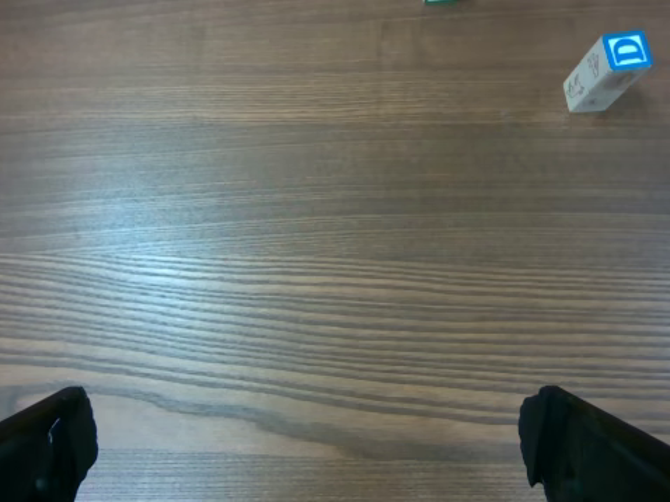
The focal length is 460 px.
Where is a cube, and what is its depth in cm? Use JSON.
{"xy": [617, 60], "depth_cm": 31.8}
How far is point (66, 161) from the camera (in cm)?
40.5
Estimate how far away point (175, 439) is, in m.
0.349
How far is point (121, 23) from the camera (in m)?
0.433
